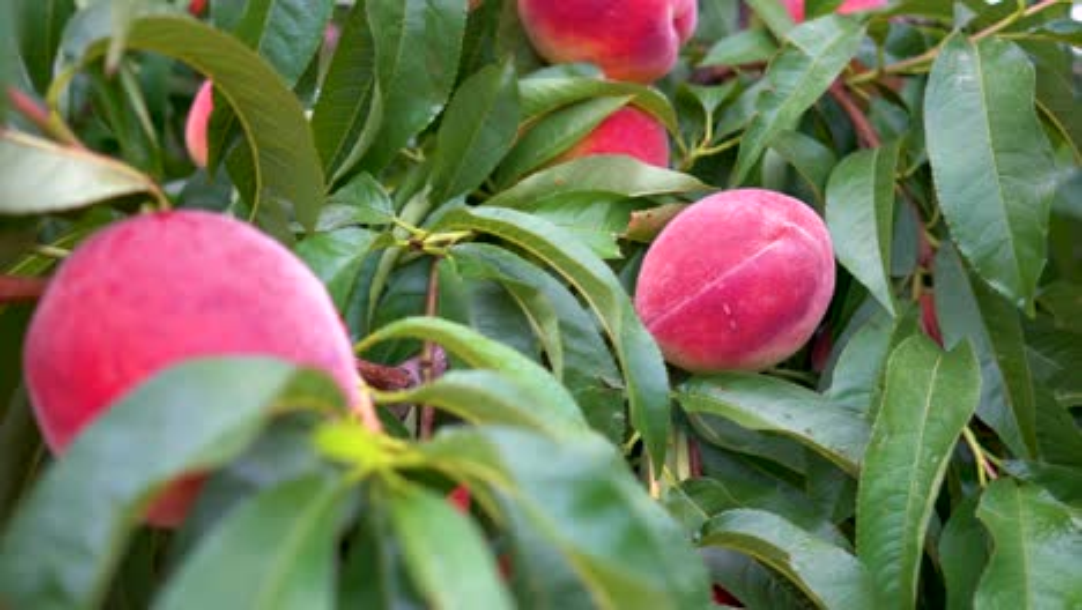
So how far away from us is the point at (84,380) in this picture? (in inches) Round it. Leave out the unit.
19

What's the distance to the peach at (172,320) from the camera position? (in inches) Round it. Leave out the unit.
19

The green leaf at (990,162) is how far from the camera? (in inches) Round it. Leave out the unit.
28

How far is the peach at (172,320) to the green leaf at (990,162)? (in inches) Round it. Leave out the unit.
13

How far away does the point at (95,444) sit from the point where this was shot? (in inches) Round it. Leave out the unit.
17

